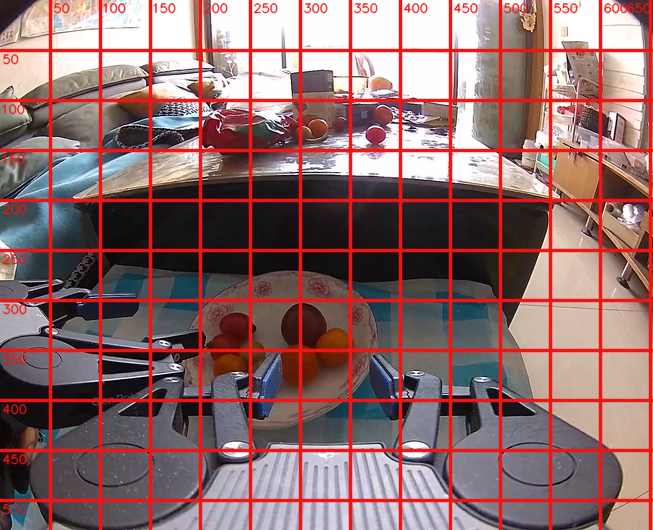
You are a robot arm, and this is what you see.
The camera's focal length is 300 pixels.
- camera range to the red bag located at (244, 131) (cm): 31.9
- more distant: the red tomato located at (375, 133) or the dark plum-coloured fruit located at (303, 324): red tomato
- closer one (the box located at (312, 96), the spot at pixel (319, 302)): spot at pixel (319, 302)
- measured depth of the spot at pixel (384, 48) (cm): 189.9
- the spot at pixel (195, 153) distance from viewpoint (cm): 41.4
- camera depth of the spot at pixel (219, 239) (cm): 33.7
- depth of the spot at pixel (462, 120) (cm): 213.8
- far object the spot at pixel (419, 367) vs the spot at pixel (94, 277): spot at pixel (94, 277)
